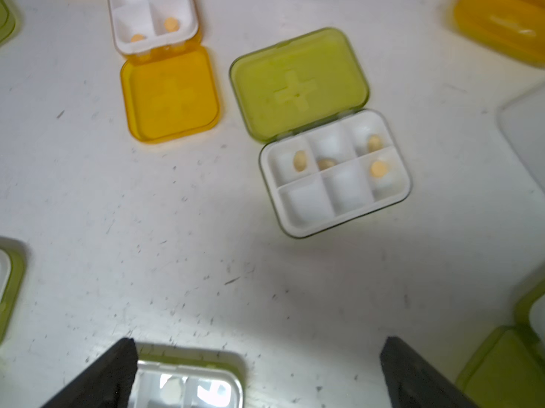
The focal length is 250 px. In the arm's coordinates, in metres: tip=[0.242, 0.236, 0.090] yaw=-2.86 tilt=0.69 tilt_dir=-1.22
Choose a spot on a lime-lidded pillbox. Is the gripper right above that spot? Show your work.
Lime-lidded pillbox: pixel (318, 130)
Where the gripper would land: (267, 314)
Error right in the picture ≈ 0.038 m
Error up in the picture ≈ 0.124 m
Picture right, in the arm's axes = (cos(yaw), sin(yaw)) = (cos(-2.86), sin(-2.86)) = (-0.961, -0.278)
Picture up, in the arm's axes = (-sin(yaw), cos(yaw)) = (0.278, -0.961)
Move = error right × picture right + error up × picture up = 0.038 × (-0.961, -0.278) + 0.124 × (0.278, -0.961) = (-0.002, -0.130) m
Goal = tip + move = (0.242, 0.236) + (-0.002, -0.130) = (0.240, 0.106) m
Length of the move = √((-0.002)² + (-0.130)²) = 0.130 m
Lined up (within 0.02 m)? 0.130 ≥ 0.02, so no
